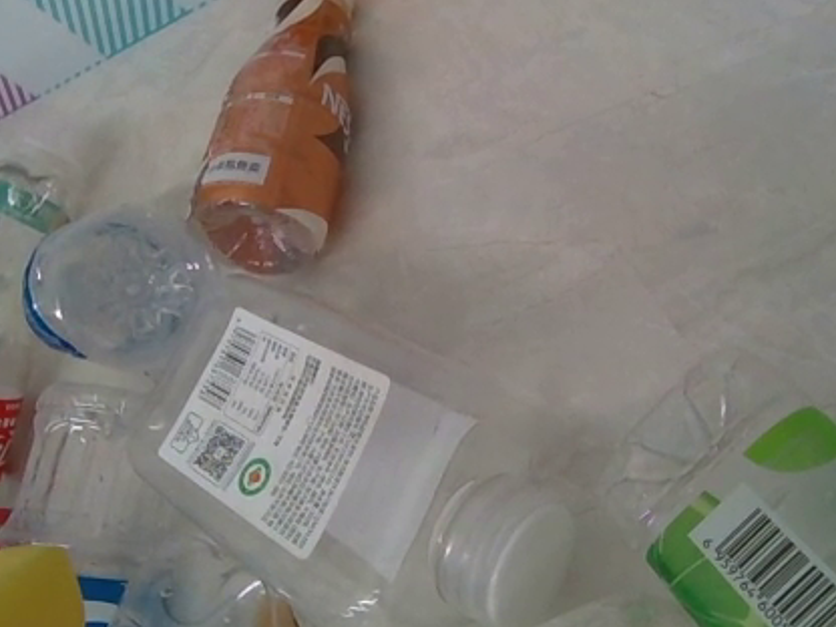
- Which way would you flick the bottle near (x=268, y=189), left or right from the camera's view, to widen its gap to the white cap near (x=503, y=531)?
= left
- One person says the white cap near (x=503, y=531) is left of the bottle near (x=268, y=189) in the camera view; another says right. Which word did the mistaken person use: right or left?
= left
- Suppose you list the objects from nearest to farthest relative to the camera. Is the bottle near (x=268, y=189) listed later than the white cap near (x=503, y=531)?
= yes
- If a horizontal line sweeps up the photo from its bottom edge, which would it touch first, the white cap near (x=503, y=531) or the bottle near (x=268, y=189)?
= the white cap
